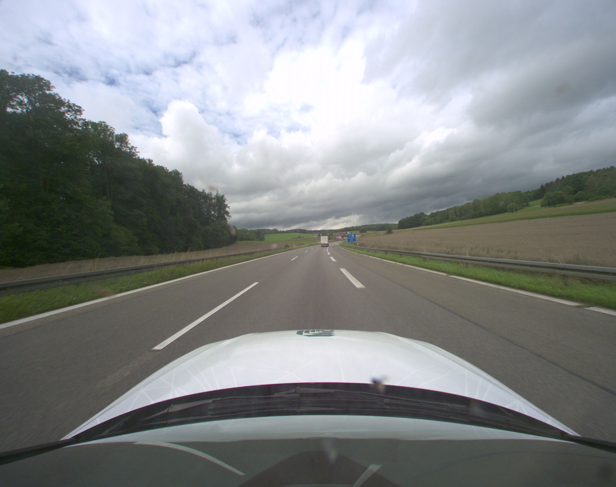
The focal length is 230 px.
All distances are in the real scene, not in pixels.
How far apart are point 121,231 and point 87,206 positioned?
808 centimetres

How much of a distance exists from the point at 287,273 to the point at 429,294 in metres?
7.24

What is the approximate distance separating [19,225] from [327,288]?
158 ft

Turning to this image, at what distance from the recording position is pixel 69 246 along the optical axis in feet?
135

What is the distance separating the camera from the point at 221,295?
22.5 feet

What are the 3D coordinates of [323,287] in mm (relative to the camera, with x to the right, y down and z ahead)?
(383, 1559, 8066)

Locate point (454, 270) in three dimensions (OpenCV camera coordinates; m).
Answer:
(6.29, 1.24, 10.18)

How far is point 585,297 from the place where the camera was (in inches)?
212

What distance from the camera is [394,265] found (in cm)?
1457

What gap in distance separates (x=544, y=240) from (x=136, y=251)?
257 feet

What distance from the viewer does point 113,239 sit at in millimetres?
51484

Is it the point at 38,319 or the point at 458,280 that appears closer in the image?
the point at 38,319

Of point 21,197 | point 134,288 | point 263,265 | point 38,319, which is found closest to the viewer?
point 38,319

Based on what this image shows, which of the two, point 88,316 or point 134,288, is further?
point 134,288

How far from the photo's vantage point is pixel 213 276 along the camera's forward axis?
11.0 meters

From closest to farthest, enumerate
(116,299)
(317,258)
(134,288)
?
1. (116,299)
2. (134,288)
3. (317,258)

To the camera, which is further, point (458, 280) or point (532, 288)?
point (458, 280)

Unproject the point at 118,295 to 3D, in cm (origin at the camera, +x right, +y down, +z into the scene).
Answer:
(-600, 165, 714)

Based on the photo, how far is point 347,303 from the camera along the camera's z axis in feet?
19.1

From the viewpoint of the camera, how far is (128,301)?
6535mm

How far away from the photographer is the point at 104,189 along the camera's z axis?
7200 cm

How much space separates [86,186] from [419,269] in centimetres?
6175

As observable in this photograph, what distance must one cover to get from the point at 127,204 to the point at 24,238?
94.5 feet
